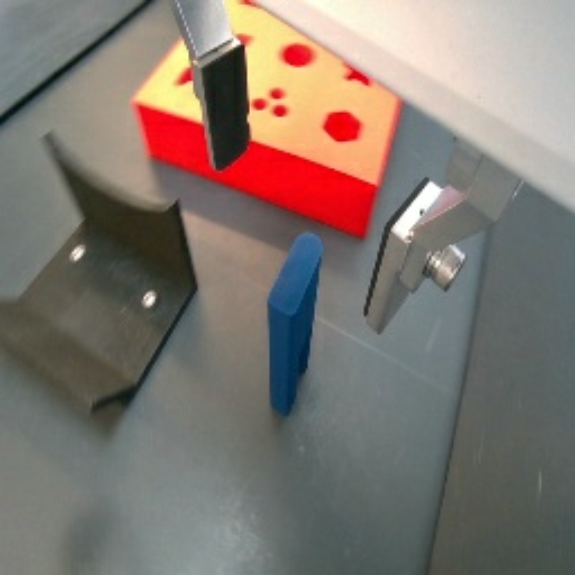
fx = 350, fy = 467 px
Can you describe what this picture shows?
Two open gripper fingers are above a grey surface with an upright blue piece, a red block with shaped holes, and a dark bent metal bracket.
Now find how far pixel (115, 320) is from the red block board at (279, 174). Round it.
About 16cm apart.
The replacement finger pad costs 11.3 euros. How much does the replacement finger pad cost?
11.3 euros
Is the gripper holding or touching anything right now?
No, the gripper's fingers are open and not holding anything.
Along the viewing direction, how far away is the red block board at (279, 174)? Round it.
31cm from the camera.
